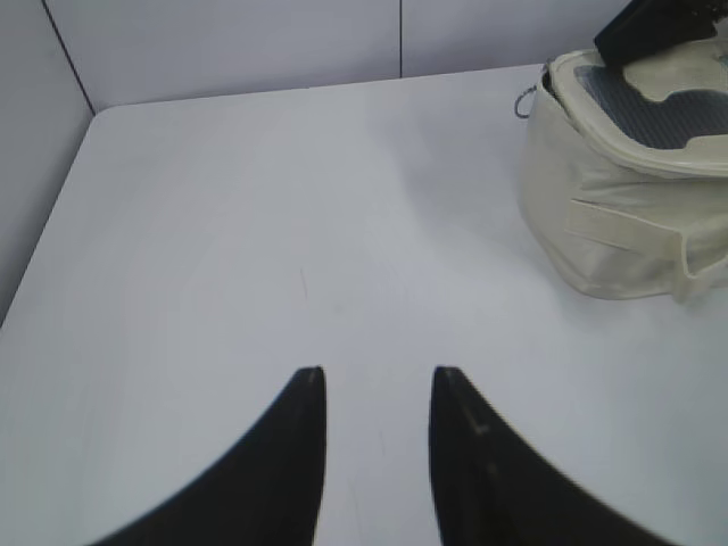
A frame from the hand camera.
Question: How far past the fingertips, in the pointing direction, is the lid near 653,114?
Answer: About 30.1 cm

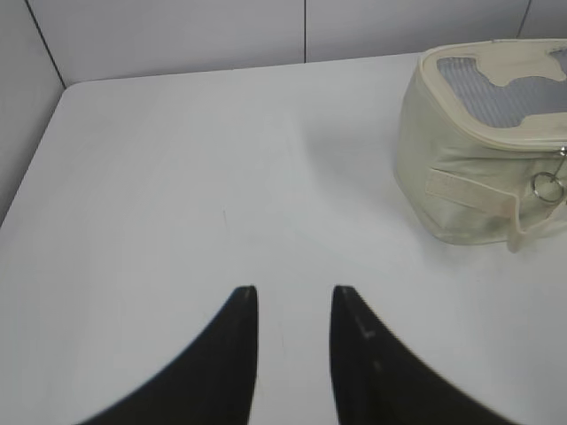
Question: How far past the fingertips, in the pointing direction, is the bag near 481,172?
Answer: About 27.7 cm

